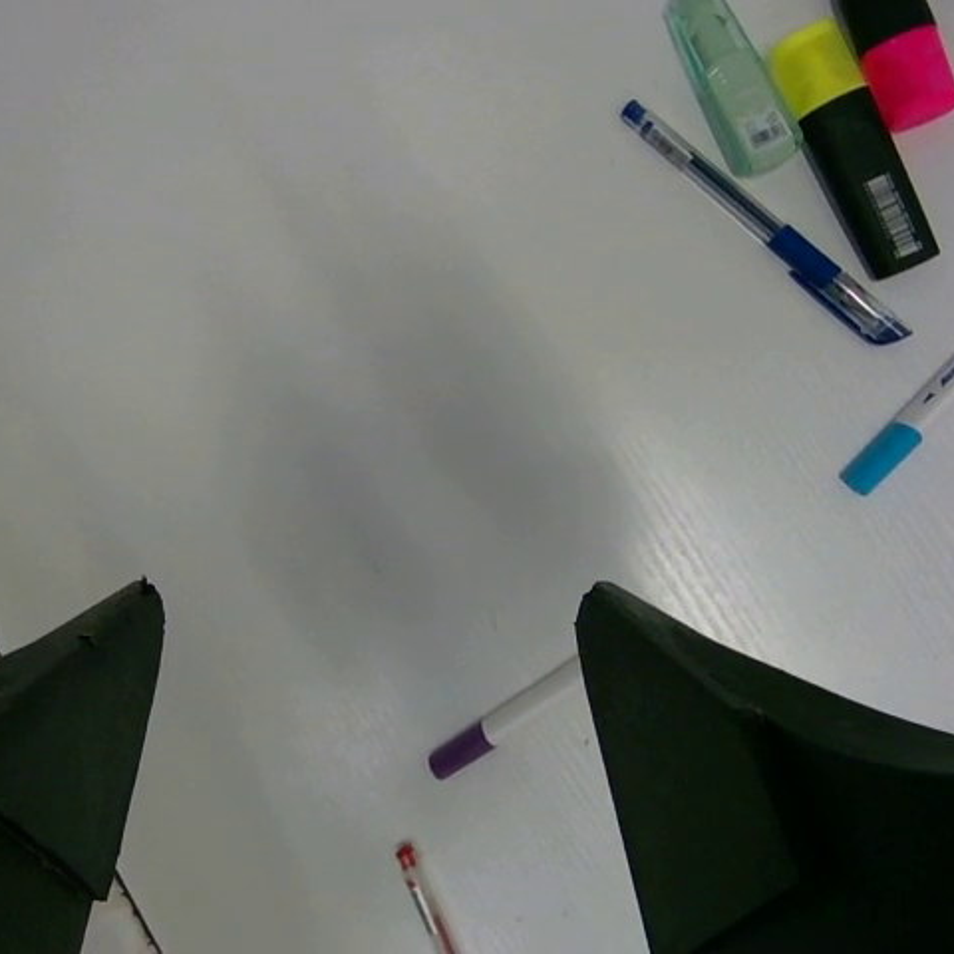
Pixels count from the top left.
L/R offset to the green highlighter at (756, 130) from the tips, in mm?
Roughly 156 millimetres right.
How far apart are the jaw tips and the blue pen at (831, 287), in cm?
26.8 centimetres, roughly.
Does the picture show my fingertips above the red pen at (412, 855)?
Yes.
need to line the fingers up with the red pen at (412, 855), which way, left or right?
Right for the red pen at (412, 855).
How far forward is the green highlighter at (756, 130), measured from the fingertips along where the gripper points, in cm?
Roughly 23.1 centimetres ahead of the tips.
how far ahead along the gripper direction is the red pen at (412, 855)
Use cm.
2.5 centimetres along the approach axis.
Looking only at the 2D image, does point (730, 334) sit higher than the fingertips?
Yes.
